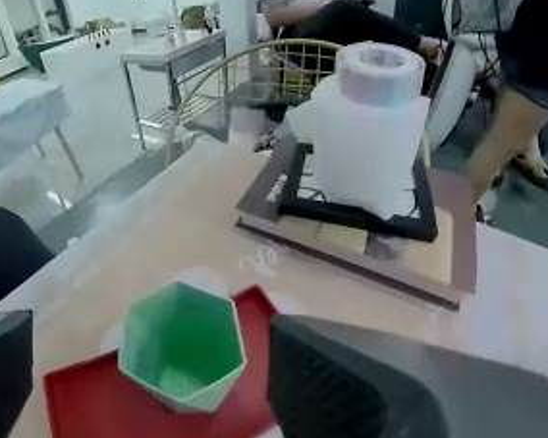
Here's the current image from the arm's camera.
- what is distance of the tray at (109,429) to the camera
In inches, please. Just the number.
= 6.8
- From where the camera stands, is the cup at (184,348) or pixel (27,352) closer?
= pixel (27,352)
- How far apart are the tray at (109,429) and the cup at (184,348) in real space, point to point (inches)? Just the number.
= 3.3
